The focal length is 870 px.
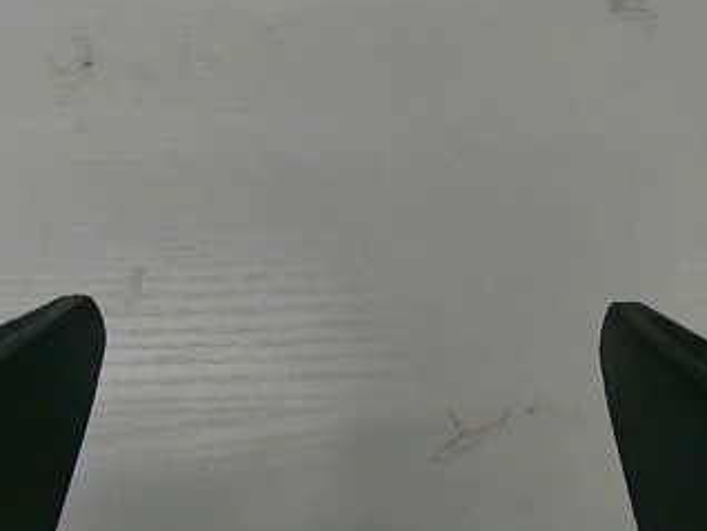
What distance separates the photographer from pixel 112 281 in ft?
0.856

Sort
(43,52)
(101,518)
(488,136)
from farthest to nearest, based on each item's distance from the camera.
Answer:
(488,136), (43,52), (101,518)

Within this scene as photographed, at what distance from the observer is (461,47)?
29.7 cm

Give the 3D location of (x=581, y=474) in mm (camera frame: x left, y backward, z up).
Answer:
(-72, -275, -66)

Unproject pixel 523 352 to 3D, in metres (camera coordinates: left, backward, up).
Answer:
(-0.055, -0.279, -0.028)

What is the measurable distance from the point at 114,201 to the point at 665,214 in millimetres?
185

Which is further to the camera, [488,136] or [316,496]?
[488,136]

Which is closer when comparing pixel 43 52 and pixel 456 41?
pixel 43 52

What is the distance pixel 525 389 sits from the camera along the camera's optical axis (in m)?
0.277

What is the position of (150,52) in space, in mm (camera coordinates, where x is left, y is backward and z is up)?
(65, -276, 68)

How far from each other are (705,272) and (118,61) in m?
0.209

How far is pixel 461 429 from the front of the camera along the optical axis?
271 millimetres

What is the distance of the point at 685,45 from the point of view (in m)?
0.315

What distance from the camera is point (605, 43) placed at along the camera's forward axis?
0.309m

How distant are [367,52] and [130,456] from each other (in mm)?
148

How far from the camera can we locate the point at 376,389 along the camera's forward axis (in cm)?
26.9

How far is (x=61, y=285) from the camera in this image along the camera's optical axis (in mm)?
258

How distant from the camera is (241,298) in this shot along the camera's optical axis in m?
0.267

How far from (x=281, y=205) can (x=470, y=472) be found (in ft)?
0.331

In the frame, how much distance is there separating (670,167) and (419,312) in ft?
0.353

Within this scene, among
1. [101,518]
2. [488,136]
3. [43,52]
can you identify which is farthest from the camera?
[488,136]

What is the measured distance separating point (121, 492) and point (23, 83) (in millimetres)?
126

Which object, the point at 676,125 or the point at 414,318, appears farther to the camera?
the point at 676,125
